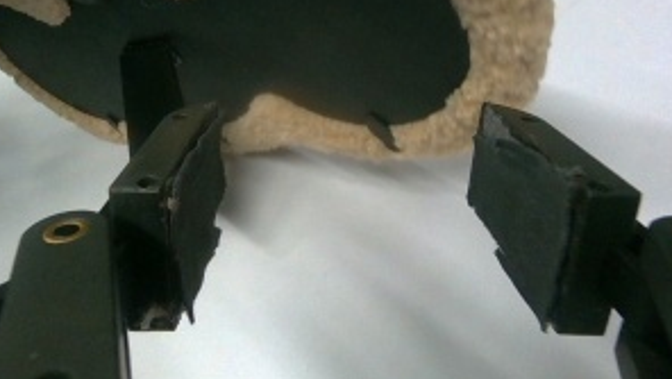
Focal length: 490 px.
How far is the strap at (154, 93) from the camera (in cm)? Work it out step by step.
True size: about 2.6 cm
Endpoints: (122, 99), (181, 90)
Size in the image = sqrt((181 - 122)^2 + (99 - 90)^2) = 60 px
Depth = focal length * true size / size in the image = 490 * 2.6 / 60 = 21.2 cm
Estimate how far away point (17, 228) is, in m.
0.28
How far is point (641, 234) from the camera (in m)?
0.07
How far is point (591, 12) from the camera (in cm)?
25.1
